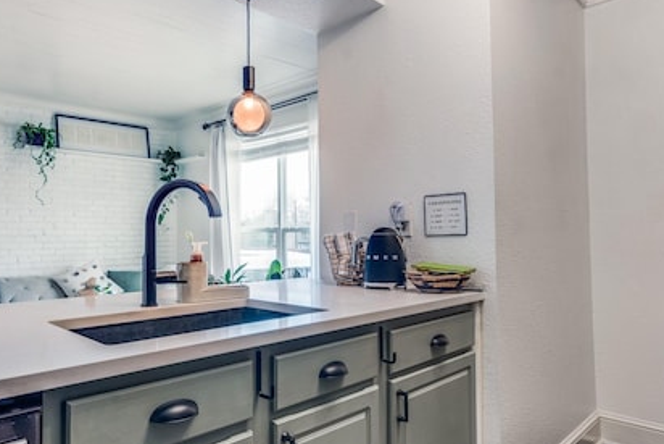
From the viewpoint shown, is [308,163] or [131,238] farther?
[131,238]

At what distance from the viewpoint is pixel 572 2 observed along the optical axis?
265cm

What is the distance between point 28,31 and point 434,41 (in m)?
2.56

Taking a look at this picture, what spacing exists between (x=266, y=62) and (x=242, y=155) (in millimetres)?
1381

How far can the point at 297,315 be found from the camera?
53.5 inches

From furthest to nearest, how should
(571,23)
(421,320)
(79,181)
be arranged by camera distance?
1. (79,181)
2. (571,23)
3. (421,320)

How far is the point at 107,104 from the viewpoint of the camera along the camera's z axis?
4.56 metres

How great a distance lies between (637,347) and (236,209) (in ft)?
11.3

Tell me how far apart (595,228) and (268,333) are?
2277 millimetres

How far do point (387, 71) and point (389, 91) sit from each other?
0.09m

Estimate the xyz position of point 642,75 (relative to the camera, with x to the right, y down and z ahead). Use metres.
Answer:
(1.56, -0.74, 2.60)

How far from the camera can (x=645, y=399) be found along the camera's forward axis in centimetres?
257

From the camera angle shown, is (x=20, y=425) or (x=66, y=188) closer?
(x=20, y=425)

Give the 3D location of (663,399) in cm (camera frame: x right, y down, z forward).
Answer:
(161, 87, 253)

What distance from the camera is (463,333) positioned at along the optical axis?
179 centimetres

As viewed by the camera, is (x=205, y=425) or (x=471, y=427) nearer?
(x=205, y=425)

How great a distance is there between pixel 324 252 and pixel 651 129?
1.75m

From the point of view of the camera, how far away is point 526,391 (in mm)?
2013

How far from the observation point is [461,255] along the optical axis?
1961 mm

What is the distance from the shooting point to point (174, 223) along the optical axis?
217 inches

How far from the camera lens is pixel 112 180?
489cm

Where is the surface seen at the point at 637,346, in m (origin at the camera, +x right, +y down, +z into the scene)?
(1.53, 0.63, 2.61)

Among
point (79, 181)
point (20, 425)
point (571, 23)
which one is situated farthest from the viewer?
point (79, 181)
